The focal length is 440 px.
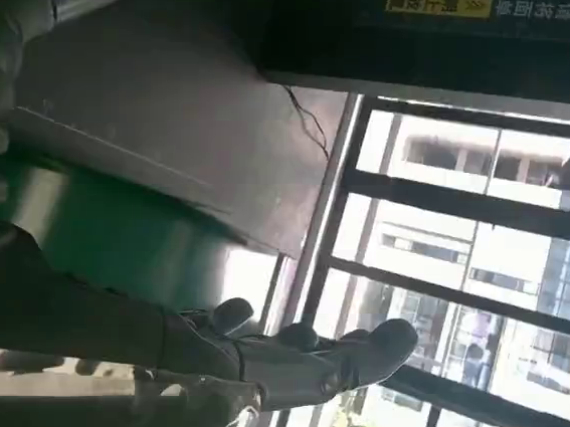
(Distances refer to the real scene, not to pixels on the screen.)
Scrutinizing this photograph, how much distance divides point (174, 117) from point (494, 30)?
0.26 meters

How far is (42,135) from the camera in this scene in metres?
0.24

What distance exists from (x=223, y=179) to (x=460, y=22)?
25.5cm

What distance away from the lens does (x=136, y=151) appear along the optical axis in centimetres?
31.1

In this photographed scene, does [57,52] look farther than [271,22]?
No

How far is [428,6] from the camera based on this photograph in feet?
1.19

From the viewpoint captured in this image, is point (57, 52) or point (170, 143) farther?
point (170, 143)

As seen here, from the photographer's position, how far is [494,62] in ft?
1.10

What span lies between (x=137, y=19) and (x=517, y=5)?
11.13 inches

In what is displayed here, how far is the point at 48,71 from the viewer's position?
23.4 cm

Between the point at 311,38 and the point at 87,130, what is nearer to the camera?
the point at 87,130

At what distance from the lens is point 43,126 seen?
0.791 feet

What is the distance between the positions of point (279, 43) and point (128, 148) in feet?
0.64

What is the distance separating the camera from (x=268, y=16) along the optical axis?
426 millimetres

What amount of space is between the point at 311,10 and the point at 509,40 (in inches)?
6.94

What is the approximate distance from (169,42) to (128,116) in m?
0.06

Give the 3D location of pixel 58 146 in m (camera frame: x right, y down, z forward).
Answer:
(-0.129, -0.038, 0.254)

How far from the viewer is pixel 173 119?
1.109 feet

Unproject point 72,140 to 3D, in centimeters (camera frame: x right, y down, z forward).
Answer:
(-12.4, -4.3, 26.0)

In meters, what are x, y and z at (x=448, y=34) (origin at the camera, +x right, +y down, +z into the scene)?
(0.135, -0.147, 0.353)

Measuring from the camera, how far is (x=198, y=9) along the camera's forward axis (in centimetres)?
32.9
